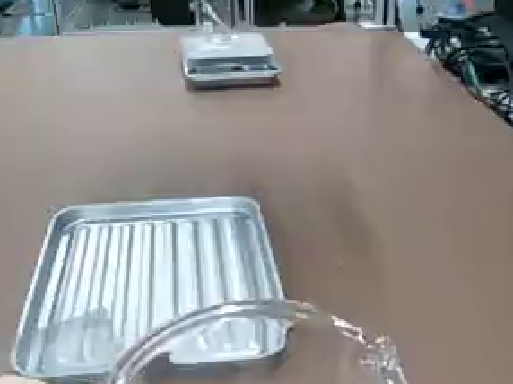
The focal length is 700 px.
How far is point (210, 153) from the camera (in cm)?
83.6
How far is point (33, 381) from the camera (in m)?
0.284
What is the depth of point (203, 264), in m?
0.597
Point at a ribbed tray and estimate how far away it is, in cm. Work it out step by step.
Location: (121, 268)
Endpoints: (28, 295), (277, 273)
Apparent size = √((277 - 28)² + (295 - 273)²) = 250 px
Real size ≈ 19.8 cm
Depth = focal length · real size / apparent size = 700 · 19.8 / 250 = 55.4 cm
